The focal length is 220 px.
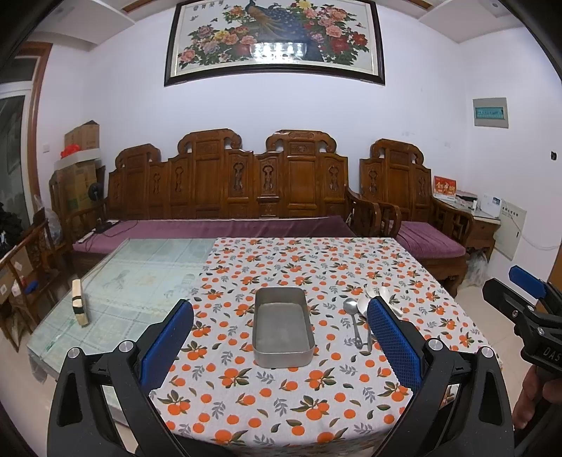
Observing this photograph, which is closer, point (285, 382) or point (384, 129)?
point (285, 382)

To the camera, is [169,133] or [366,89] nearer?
[366,89]

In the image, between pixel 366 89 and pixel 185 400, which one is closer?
pixel 185 400

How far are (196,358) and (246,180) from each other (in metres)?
1.33

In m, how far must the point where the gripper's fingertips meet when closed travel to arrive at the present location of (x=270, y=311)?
0.42

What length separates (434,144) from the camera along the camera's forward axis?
1.42m

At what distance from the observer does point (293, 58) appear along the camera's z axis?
1.21 m

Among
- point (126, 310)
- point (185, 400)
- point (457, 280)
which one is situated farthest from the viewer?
point (457, 280)

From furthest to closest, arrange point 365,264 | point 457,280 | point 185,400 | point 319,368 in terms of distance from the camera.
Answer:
point 457,280 → point 365,264 → point 319,368 → point 185,400

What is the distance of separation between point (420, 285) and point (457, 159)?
1.72 m

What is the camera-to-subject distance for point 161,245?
0.88 metres

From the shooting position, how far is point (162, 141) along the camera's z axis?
1.46 meters

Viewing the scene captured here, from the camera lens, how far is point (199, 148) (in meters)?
1.46

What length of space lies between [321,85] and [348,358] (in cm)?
169.3

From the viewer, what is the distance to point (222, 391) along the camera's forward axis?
0.32 metres

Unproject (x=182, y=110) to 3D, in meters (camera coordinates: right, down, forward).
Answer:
(-0.786, -1.026, 1.371)

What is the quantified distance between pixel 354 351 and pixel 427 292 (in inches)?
14.27

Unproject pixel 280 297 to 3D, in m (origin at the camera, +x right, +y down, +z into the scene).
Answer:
(0.000, 0.152, 0.552)

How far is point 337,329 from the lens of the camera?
0.47 m

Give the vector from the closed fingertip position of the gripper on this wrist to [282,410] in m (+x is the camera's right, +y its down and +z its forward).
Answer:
(0.003, 0.260, 0.158)

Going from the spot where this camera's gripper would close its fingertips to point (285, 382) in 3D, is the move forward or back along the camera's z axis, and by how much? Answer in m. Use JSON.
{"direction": "forward", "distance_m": 0.214}

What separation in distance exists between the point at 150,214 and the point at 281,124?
49.72 inches

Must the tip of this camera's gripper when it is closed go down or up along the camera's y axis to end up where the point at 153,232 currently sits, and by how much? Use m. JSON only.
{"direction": "up", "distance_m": 0.078}

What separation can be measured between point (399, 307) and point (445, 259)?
852 millimetres

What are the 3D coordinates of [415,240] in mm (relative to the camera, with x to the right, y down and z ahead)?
(811, 6, 1122)

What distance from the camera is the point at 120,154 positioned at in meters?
1.44

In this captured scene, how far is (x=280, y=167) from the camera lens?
1507 mm
